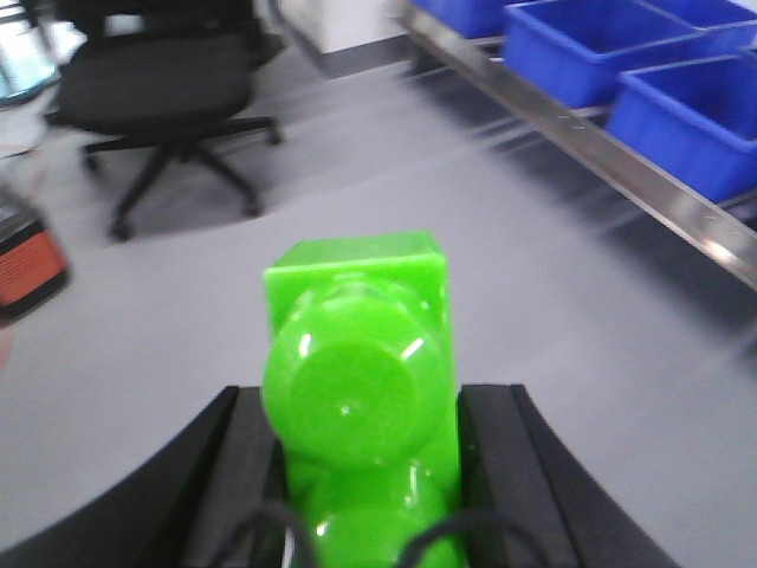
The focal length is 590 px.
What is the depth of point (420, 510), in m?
0.098
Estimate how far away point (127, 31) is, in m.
1.800
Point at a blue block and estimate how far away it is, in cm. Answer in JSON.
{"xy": [687, 115], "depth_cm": 127.2}
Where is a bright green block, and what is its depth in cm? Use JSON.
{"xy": [358, 385], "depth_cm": 9.1}
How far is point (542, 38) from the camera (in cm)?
159.4
